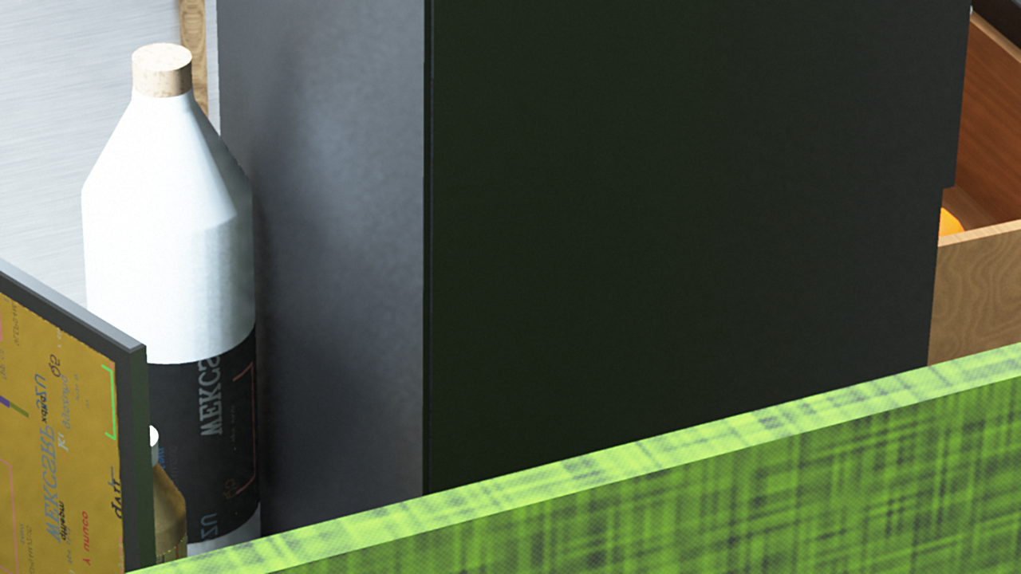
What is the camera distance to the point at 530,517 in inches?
49.73

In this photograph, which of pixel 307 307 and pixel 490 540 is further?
pixel 307 307

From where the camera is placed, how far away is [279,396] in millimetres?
1887

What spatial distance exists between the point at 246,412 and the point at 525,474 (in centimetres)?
62.7

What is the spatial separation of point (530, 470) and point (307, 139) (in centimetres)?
50.9

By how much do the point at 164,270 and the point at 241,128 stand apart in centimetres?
9.4

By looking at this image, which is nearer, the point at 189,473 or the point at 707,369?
the point at 707,369

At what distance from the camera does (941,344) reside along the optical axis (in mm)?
1797

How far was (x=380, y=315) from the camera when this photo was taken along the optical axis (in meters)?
1.703

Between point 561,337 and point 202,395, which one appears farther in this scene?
point 202,395

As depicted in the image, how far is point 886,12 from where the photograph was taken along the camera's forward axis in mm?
1666

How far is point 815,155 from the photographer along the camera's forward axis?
1.690 meters

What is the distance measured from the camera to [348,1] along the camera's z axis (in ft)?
5.438

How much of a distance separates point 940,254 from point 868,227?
0.193 feet

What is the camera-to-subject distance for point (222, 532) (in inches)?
75.05

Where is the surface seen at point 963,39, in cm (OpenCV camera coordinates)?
(21.8, -11.9, 170.4)

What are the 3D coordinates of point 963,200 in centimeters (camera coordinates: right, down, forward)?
(25.7, -4.9, 201.6)
